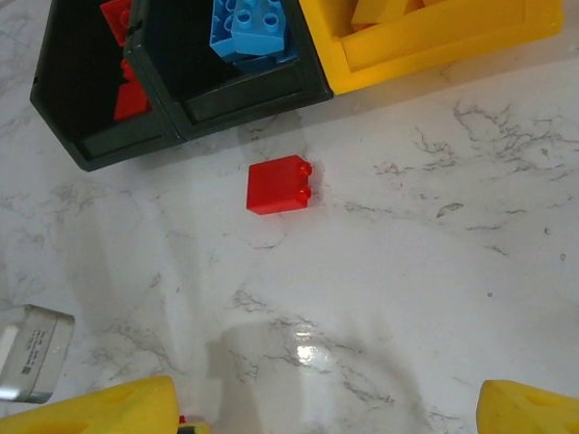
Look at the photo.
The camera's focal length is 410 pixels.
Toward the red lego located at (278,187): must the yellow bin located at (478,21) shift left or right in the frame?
left
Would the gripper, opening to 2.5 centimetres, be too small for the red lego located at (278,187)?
yep
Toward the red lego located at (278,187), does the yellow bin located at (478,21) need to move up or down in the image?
down
